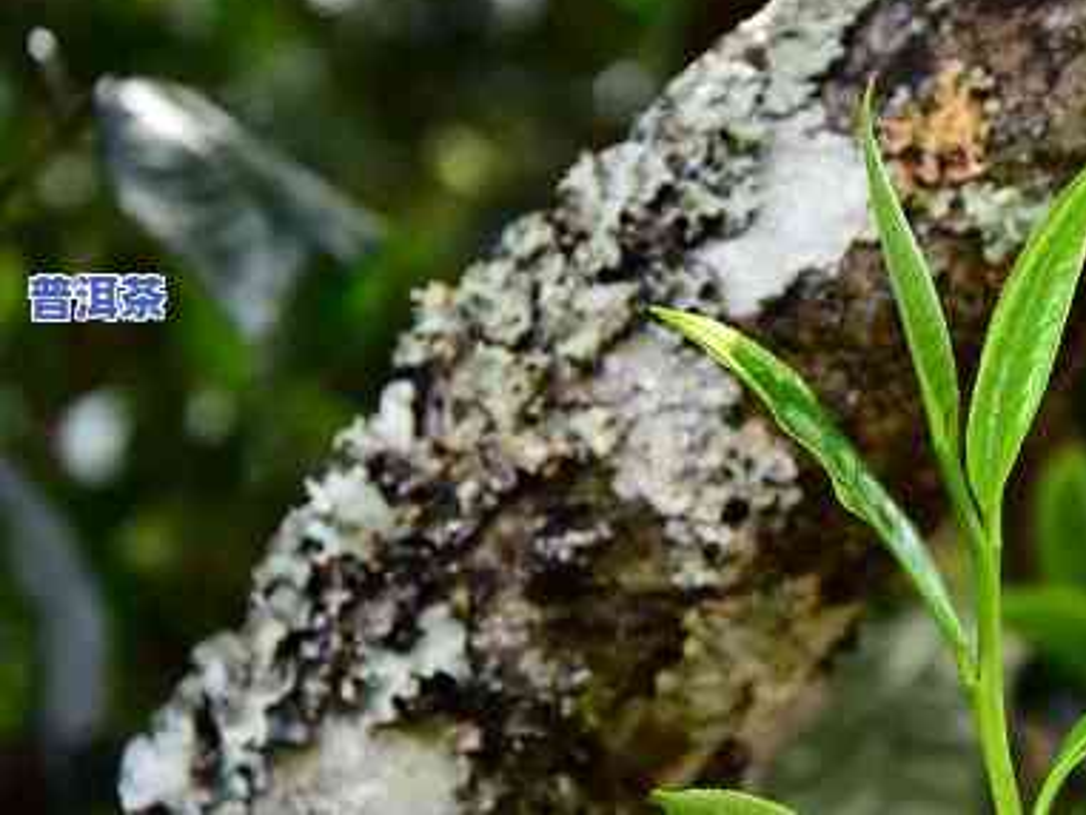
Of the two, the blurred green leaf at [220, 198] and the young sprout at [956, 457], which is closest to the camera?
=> young sprout
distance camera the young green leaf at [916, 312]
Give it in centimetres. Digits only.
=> 31.5
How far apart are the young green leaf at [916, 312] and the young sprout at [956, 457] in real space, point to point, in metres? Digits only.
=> 0.015
